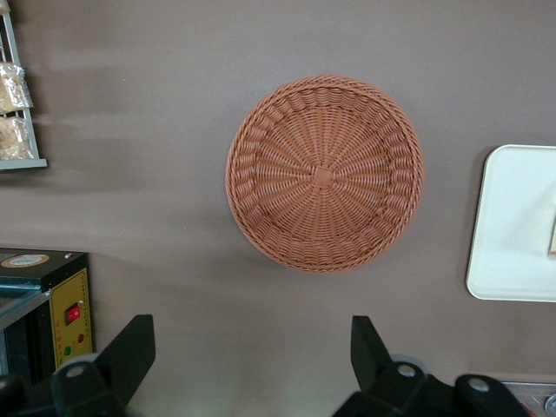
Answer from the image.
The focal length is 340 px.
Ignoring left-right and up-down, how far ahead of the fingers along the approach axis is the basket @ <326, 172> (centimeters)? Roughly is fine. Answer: 39
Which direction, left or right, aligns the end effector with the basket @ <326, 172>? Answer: right
